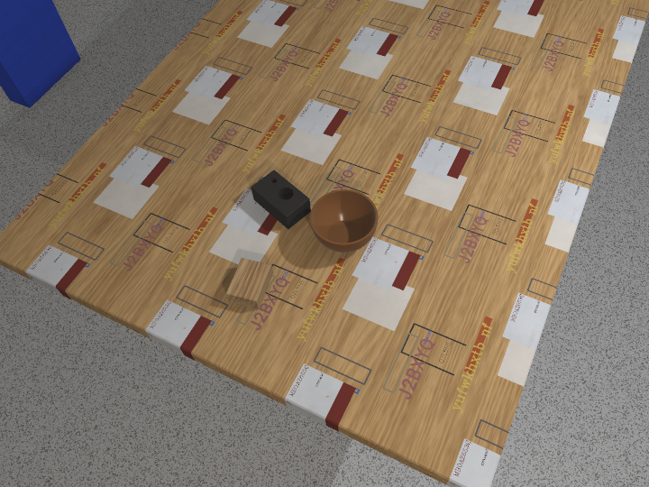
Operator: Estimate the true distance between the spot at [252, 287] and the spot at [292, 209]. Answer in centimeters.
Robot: 13.3 cm
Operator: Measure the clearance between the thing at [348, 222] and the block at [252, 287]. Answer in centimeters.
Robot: 7.3 cm
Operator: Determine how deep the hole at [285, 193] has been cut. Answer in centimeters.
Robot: 1.6 cm
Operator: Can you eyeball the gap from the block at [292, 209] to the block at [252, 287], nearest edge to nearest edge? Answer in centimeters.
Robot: 7.7 cm
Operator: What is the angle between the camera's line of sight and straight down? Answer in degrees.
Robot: 33°
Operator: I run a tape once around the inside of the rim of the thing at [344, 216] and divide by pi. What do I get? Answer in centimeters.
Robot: 8.9 cm
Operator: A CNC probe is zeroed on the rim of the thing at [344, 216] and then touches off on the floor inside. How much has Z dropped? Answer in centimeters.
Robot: 4.5 cm
